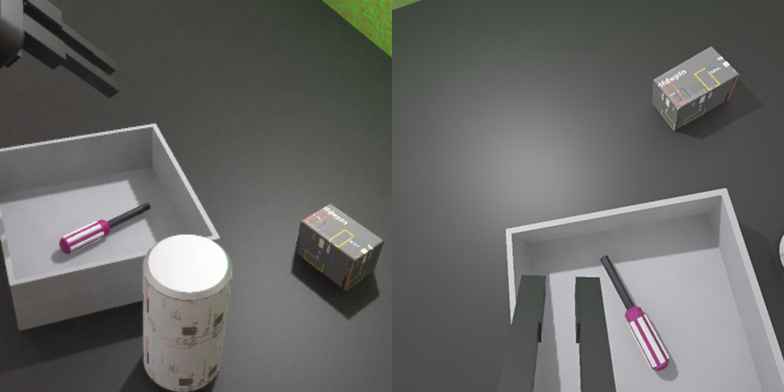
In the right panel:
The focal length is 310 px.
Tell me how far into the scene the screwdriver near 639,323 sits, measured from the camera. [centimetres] The camera is 27.8 cm from the screwdriver near 639,323.
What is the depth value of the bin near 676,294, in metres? The camera is 0.297 m from the bin near 676,294.
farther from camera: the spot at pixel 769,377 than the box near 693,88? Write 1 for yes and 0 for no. 0
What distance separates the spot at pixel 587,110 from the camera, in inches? Roughly 14.9 in from the viewpoint.
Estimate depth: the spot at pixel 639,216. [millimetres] It's roughly 292 mm from the lens.
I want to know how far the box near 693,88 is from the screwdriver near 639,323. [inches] Close to 9.1 in.
